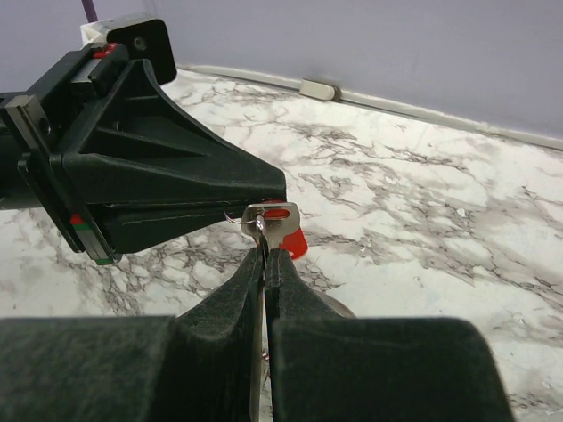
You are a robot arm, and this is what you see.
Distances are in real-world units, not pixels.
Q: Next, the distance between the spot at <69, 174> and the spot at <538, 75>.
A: 498 mm.
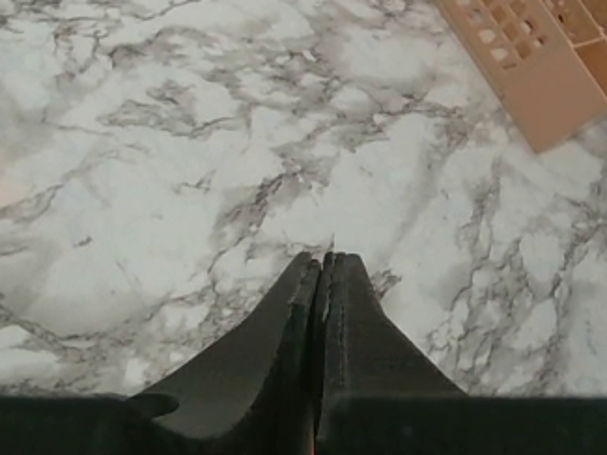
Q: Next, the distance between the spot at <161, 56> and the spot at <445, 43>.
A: 313 mm.
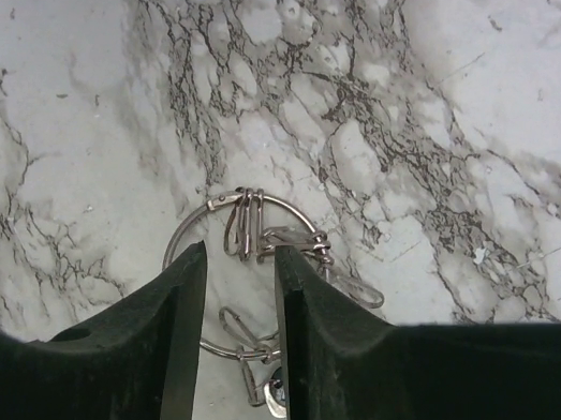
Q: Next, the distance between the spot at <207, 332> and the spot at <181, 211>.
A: 65 mm.
